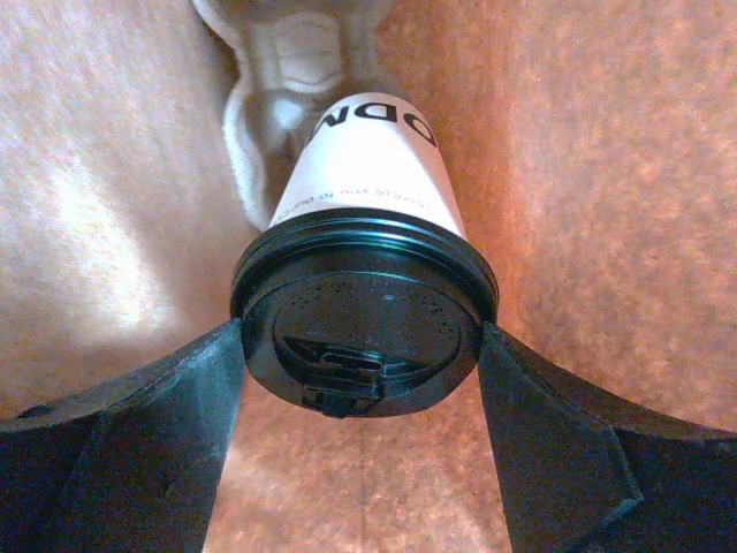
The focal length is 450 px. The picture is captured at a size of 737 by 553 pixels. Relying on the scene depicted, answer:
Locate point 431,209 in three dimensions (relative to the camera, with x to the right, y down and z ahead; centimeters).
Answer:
(1.7, -2.1, 14.7)

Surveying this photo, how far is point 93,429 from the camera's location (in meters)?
0.069

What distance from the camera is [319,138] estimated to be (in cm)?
18.3

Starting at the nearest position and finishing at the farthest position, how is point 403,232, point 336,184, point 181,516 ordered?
point 181,516 → point 403,232 → point 336,184

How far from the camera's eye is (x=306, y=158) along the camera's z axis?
175 millimetres

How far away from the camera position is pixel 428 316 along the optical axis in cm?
12.9

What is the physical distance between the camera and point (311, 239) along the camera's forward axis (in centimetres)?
12.3

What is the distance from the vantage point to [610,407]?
78mm

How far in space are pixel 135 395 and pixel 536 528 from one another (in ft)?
0.273

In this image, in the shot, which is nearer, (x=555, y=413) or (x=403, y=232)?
(x=555, y=413)

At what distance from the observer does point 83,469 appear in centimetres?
6.6

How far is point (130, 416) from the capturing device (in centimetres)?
7.8

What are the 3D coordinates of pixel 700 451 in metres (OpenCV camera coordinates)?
(0.032, 0.018, 0.045)

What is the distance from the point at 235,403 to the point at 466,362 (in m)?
0.072

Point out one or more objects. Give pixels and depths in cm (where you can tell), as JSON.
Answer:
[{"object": "brown paper bag", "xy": [599, 173]}, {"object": "takeout coffee", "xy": [366, 171], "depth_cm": 15.1}, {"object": "black lid", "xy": [359, 317], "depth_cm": 13.1}]

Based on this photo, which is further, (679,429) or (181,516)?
(181,516)

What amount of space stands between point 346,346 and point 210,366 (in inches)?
1.67

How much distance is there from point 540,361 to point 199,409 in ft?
0.267
